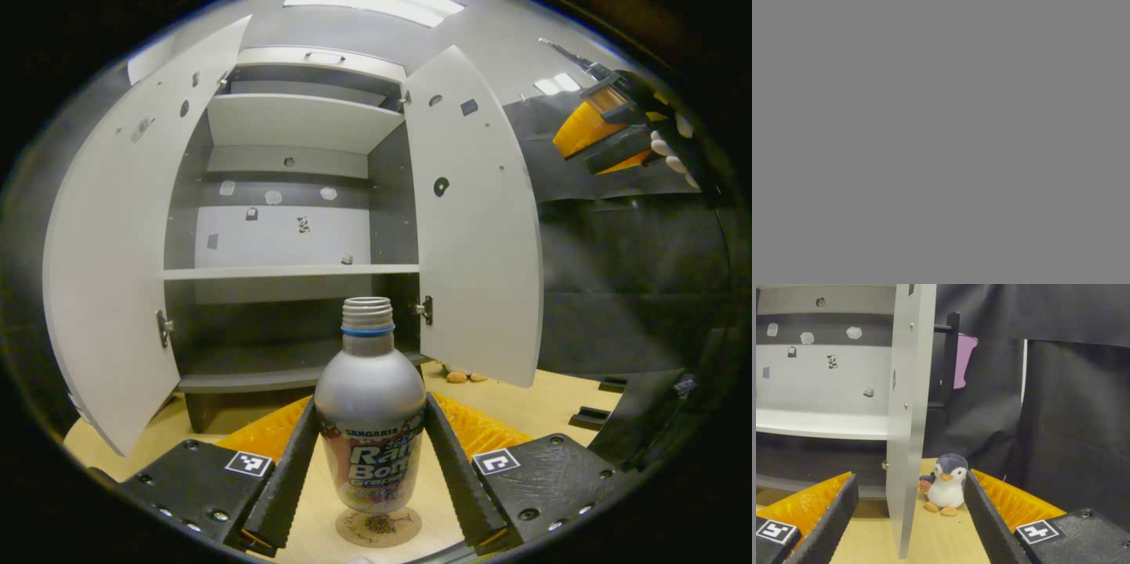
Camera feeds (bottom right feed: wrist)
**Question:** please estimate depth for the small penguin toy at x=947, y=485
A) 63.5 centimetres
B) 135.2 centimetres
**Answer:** A) 63.5 centimetres

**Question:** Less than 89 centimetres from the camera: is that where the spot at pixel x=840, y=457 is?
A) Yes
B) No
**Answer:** A) Yes

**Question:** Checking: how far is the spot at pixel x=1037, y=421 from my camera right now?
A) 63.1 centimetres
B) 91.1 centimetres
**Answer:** B) 91.1 centimetres

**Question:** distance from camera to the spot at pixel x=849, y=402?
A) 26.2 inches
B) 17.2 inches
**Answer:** A) 26.2 inches

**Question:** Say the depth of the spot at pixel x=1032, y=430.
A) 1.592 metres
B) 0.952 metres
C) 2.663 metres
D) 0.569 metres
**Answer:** B) 0.952 metres

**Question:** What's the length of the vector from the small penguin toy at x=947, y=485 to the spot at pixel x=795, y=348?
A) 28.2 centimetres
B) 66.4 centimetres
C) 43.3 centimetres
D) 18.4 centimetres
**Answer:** B) 66.4 centimetres

